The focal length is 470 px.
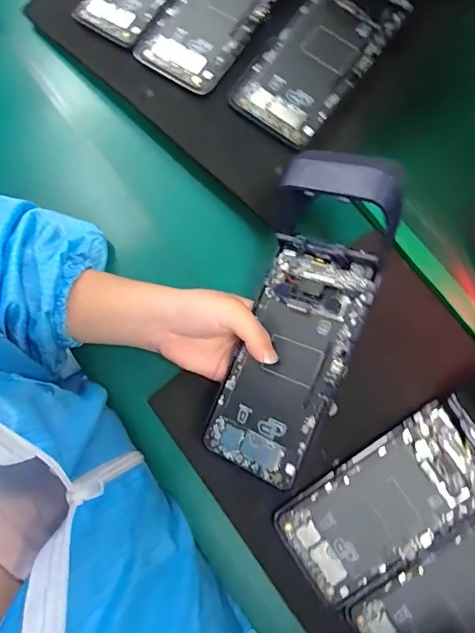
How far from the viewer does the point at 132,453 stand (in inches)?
12.67

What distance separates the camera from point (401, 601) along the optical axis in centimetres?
34.3

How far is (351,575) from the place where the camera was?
13.63 inches

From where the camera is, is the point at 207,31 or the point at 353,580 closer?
the point at 353,580

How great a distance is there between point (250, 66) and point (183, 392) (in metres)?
0.28

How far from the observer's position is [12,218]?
362 millimetres

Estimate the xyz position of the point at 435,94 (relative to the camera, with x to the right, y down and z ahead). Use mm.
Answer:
(168, -188, 396)

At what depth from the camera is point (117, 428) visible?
327mm

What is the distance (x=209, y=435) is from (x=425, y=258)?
227 mm

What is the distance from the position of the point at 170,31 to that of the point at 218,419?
329 mm

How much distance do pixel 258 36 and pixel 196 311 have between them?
24.1cm

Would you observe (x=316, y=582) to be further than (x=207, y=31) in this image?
No

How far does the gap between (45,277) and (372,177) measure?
0.776 ft

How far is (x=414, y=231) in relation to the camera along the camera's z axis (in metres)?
0.39

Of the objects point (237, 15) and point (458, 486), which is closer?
point (458, 486)

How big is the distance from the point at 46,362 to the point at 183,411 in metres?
0.11

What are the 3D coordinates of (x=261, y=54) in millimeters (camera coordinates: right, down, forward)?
(20, -216, 387)

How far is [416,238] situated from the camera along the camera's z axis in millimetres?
386

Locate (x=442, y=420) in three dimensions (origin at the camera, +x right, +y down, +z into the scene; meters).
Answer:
(0.158, 0.081, 0.363)

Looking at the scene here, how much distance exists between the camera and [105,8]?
1.374 feet

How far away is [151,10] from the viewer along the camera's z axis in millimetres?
412
